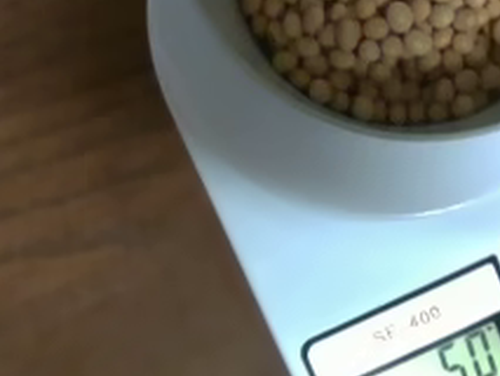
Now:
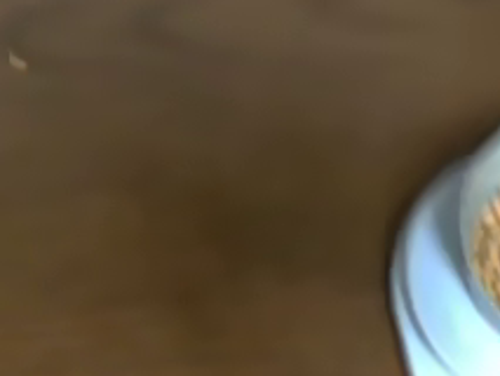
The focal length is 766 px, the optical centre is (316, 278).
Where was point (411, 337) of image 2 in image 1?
[189, 134]
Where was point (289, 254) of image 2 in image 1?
out of view
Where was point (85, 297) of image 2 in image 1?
out of view
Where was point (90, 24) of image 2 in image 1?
out of view
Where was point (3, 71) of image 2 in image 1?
out of view
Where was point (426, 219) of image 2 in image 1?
out of view
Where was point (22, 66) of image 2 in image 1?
out of view
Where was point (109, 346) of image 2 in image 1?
out of view
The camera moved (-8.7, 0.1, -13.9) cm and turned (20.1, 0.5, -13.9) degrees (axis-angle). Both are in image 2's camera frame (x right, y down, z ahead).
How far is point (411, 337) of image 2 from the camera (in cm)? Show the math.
Same point in image 1: (189, 134)
Lens distortion: small
With the camera's turn undone = (189, 134) rotated by (-20.1, -0.5, 13.9) degrees = (189, 376)
Shift in x = 189 - 411 = -222 px
Pixels from centre = 189 - 316 = -127 px
Depth = (focal length · move right - pixels from centre · move ahead) / shift = (766 · (-8.7) - (-127) · (-13.9)) / (-222) = (-6664.2 - 1765.3) / (-222) = -8429.5 / (-222) = 38.0 cm
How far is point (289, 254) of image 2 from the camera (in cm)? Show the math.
Same point in image 1: out of view, so can't triangulate
Estimated depth ≈ 41.6 cm
